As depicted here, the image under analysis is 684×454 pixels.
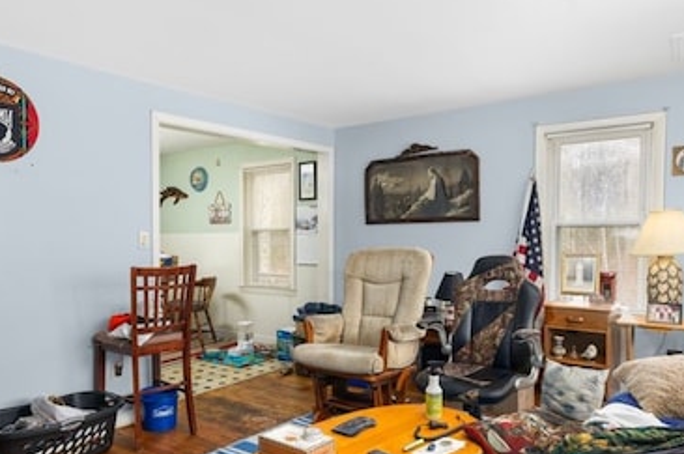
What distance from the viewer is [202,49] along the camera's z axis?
314cm

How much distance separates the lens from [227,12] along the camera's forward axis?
8.72 ft

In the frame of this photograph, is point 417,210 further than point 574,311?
Yes

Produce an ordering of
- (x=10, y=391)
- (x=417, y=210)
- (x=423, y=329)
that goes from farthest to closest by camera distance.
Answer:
(x=417, y=210), (x=423, y=329), (x=10, y=391)

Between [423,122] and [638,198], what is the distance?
1887 millimetres

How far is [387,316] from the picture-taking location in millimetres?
3698

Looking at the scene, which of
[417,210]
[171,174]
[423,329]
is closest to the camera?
[423,329]

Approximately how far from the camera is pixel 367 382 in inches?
131

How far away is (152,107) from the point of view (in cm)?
373

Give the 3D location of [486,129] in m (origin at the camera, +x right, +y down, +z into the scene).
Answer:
(1.23, -0.82, 4.53)

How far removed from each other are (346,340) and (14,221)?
2.22 m

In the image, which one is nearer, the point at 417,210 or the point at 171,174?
the point at 417,210

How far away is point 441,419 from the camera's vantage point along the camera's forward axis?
2281 mm

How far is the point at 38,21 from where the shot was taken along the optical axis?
272 centimetres

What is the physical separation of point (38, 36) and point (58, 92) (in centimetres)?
38

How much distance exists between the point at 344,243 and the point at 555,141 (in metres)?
2.17

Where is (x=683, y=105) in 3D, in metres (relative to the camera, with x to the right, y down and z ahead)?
(2.37, -0.83, 3.72)

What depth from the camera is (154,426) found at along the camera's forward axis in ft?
10.7

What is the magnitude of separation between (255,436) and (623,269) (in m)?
2.94

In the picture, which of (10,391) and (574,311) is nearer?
(10,391)

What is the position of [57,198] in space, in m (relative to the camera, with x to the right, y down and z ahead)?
(-1.72, -0.16, 3.18)

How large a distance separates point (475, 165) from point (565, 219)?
86 centimetres

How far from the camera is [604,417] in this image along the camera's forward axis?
6.64 feet
